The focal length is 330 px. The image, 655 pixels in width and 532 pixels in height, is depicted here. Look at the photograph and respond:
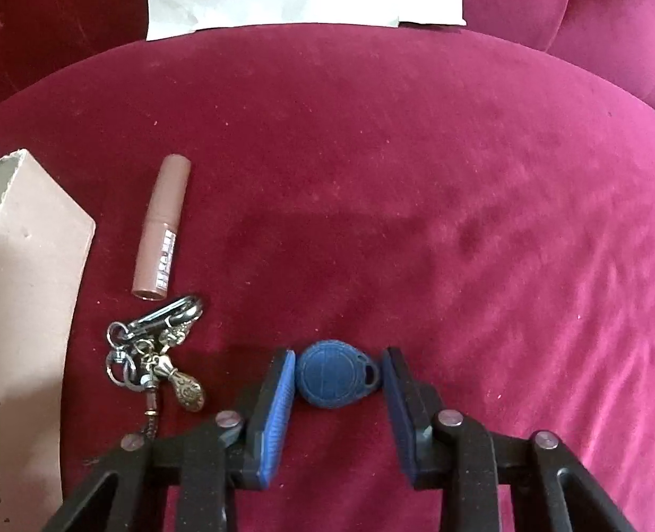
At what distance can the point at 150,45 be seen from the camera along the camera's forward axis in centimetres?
22.8

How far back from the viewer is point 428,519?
10.0 centimetres

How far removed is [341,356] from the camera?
0.119 meters

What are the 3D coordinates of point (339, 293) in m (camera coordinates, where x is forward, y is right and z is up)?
(0.136, 0.005, -0.011)

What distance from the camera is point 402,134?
167 millimetres

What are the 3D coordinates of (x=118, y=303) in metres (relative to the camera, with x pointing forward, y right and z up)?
(0.133, -0.101, -0.018)

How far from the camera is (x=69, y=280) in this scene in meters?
0.126

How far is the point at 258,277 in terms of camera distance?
0.454 ft

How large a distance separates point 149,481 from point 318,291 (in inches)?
3.82

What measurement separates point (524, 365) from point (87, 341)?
20.7cm

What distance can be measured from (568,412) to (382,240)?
4.91 inches

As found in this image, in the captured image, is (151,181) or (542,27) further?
(542,27)

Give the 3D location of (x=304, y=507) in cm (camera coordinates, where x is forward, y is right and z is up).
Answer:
(10.4, -1.0, -9.6)

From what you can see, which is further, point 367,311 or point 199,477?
point 367,311

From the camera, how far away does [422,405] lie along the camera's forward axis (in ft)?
0.271

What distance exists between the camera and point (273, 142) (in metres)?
0.166

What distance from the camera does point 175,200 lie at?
0.142 m

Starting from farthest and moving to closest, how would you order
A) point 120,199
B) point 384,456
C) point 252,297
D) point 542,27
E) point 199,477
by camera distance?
point 542,27
point 120,199
point 252,297
point 384,456
point 199,477

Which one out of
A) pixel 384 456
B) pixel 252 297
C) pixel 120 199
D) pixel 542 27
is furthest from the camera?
pixel 542 27

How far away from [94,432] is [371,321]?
14.2cm

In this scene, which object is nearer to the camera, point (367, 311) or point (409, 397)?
point (409, 397)

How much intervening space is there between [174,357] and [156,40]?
11.91 inches

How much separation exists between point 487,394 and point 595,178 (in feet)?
0.545
